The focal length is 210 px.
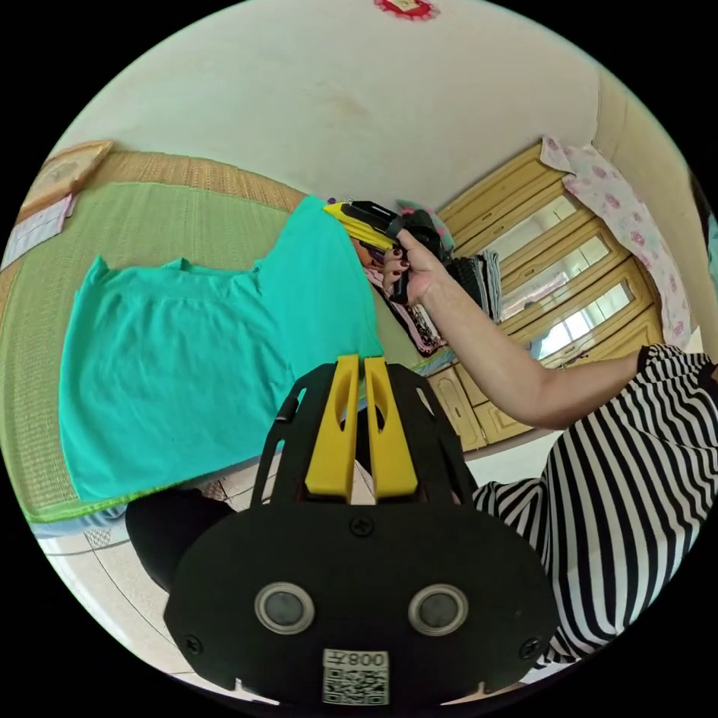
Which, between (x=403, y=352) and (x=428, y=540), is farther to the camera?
(x=403, y=352)

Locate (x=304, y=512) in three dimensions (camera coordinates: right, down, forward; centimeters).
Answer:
(-1.5, 4.3, 4.9)

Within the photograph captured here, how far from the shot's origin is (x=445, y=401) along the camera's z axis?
216.8 centimetres

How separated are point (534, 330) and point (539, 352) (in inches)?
9.07

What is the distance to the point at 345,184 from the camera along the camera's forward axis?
4.195 feet

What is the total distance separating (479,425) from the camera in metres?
2.044

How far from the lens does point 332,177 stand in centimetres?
117.7

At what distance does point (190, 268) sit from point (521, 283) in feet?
7.824

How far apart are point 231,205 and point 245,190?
215 mm

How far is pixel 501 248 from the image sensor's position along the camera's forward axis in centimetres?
166.1

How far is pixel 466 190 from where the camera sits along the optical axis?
172.1 cm

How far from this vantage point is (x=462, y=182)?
5.282 ft

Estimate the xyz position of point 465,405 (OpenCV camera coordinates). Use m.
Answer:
(1.149, 0.495, 2.104)

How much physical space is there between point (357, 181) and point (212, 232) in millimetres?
1279

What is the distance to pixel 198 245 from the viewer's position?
49.0cm

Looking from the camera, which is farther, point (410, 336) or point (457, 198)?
point (457, 198)

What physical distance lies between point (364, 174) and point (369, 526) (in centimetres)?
186.1

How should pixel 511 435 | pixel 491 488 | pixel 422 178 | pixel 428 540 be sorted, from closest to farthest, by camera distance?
pixel 428 540, pixel 491 488, pixel 422 178, pixel 511 435

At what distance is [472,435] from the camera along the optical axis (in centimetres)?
209.4

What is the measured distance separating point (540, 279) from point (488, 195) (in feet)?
3.279

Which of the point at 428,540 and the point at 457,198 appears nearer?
the point at 428,540

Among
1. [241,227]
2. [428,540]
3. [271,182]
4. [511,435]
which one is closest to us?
[428,540]

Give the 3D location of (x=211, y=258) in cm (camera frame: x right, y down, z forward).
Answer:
(-44.1, -30.2, 51.0)
